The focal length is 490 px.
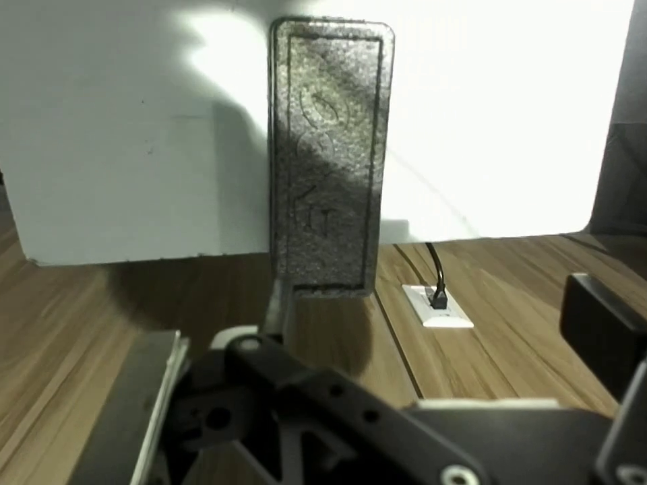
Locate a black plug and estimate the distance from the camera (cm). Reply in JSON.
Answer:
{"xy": [438, 300], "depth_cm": 82.1}

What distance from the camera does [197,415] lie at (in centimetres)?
11.3

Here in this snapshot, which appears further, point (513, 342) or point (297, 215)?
point (513, 342)

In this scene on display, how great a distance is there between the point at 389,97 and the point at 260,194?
0.078 meters

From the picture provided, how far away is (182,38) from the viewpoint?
8.72 inches

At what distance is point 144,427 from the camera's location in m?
0.088

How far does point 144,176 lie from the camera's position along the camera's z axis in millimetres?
241

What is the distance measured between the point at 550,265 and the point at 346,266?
3.034 feet

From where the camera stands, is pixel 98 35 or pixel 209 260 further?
pixel 209 260

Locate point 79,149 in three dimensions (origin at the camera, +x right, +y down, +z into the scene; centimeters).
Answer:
(-11.3, -4.4, 23.5)

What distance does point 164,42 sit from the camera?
0.727ft

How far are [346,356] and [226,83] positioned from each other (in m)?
0.509

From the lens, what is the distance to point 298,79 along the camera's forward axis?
219mm

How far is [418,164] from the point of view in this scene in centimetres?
24.8

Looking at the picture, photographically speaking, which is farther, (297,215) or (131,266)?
(131,266)

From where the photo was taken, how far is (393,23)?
0.735 ft

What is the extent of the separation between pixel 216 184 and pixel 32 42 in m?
0.097

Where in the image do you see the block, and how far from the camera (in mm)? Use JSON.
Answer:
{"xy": [329, 154], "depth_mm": 228}

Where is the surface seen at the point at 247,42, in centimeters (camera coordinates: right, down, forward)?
(-3.4, -9.0, 22.4)
